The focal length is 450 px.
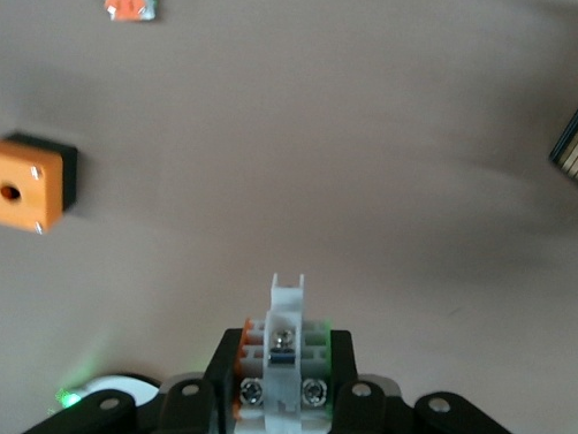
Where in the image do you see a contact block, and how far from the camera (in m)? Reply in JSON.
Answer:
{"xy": [284, 364], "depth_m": 0.132}

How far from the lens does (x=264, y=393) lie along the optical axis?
0.133 metres

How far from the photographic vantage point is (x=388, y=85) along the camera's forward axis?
43.8cm

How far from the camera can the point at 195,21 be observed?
0.425 m

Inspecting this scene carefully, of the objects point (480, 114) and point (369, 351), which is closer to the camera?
point (480, 114)

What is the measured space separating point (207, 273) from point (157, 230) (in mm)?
81

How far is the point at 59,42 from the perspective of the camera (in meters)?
0.447

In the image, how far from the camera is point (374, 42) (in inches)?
16.51

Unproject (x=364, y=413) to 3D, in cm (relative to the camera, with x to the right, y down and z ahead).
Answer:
(1.8, 4.7, 10.8)

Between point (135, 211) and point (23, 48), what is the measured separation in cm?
19.9

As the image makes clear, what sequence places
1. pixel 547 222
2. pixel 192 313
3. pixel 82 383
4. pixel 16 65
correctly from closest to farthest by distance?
pixel 16 65, pixel 547 222, pixel 192 313, pixel 82 383

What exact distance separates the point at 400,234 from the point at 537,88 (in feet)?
0.690

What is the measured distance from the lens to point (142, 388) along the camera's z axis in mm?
661

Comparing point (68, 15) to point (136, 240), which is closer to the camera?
point (68, 15)

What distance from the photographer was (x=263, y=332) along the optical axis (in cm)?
15.3

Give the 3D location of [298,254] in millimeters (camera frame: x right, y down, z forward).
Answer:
(13, 46, 542)

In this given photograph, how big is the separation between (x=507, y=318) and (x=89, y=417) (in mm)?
566

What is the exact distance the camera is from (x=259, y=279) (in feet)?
1.849

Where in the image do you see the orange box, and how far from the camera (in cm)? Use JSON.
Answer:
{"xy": [18, 184], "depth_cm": 45.8}
